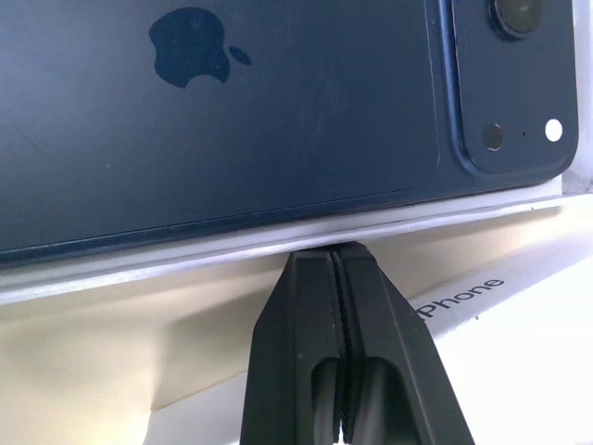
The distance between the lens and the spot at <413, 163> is 9.7 centimeters.
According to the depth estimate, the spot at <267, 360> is 6.1 centimeters from the camera.
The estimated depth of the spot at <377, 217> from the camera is 9.7 centimeters.
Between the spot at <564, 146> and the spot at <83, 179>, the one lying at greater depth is the spot at <564, 146>.
